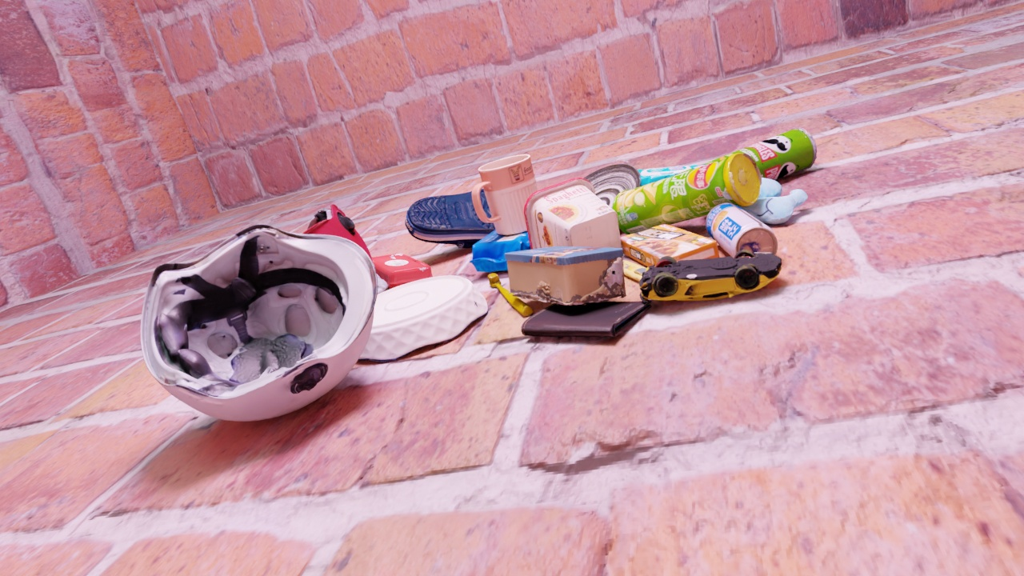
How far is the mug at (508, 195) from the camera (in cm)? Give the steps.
Edges: (505, 157), (505, 236)
Real size parallel to the image plane ≈ 12.2 cm
Size in the image = 236 - 157 = 79 px
Focal length ≈ 730 px
Depth = focal length × real size / size in the image = 730 × 12.2 / 79 = 112.7 cm
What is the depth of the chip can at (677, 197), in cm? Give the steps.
Edges: (618, 222), (759, 173)
Real size parallel to the image plane ≈ 21.3 cm
Size in the image = √((759 - 618)² + (222 - 173)²) = 149 px
Depth = focal length × real size / size in the image = 730 × 21.3 / 149 = 104.4 cm
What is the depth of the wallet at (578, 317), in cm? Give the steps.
Edges: (521, 331), (649, 303)
Real size parallel to the image plane ≈ 14.9 cm
Size in the image = √((649 - 521)² + (331 - 303)²) = 131 px
Depth = focal length × real size / size in the image = 730 × 14.9 / 131 = 83.0 cm
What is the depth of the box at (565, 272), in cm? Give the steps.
Edges: (508, 278), (623, 271)
Real size parallel to the image plane ≈ 14.2 cm
Size in the image = √((623 - 508)² + (278 - 271)²) = 115 px
Depth = focal length × real size / size in the image = 730 × 14.2 / 115 = 90.1 cm
